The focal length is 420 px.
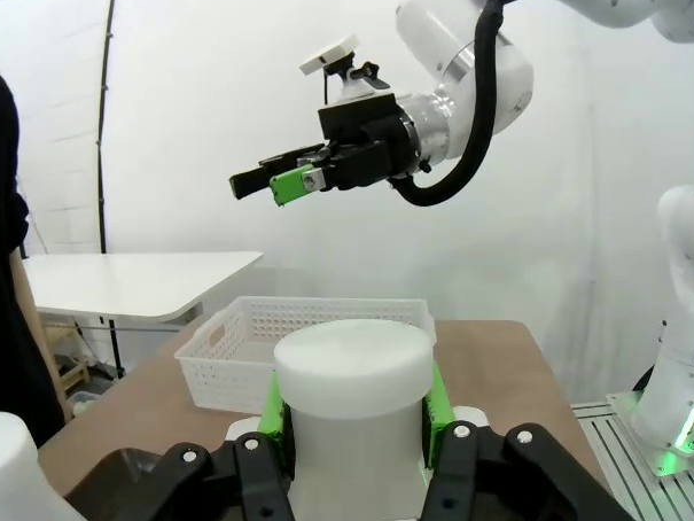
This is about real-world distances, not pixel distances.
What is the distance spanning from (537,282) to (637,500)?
1.034 m

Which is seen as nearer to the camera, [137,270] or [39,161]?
[137,270]

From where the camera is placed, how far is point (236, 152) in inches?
57.47

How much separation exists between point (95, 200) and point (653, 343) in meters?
2.461

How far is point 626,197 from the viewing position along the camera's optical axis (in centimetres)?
122.8

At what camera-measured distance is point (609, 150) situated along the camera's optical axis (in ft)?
3.979

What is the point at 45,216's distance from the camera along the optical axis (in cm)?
178.6

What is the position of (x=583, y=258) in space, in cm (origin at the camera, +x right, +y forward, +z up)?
(84.1, 131.7, 1.0)

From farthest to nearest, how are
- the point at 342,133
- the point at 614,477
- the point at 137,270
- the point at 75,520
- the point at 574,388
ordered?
the point at 574,388 → the point at 137,270 → the point at 614,477 → the point at 342,133 → the point at 75,520

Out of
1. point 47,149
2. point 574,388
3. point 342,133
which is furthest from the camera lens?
point 47,149

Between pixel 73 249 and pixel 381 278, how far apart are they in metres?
1.536

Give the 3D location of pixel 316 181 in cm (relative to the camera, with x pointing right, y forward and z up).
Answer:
(-2.4, 32.4, 6.2)

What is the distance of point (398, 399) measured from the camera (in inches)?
4.37

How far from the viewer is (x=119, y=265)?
1240mm

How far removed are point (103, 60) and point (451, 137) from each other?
177.2 centimetres

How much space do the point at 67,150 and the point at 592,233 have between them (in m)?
2.319

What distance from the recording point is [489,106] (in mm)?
336

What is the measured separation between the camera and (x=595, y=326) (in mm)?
1336

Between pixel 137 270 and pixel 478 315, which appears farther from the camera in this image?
pixel 478 315

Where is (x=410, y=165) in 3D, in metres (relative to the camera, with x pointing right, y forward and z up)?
(0.064, 0.414, 0.097)

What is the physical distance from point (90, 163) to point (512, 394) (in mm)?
1954

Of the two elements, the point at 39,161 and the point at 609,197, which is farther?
the point at 39,161

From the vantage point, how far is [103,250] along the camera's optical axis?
5.511 ft
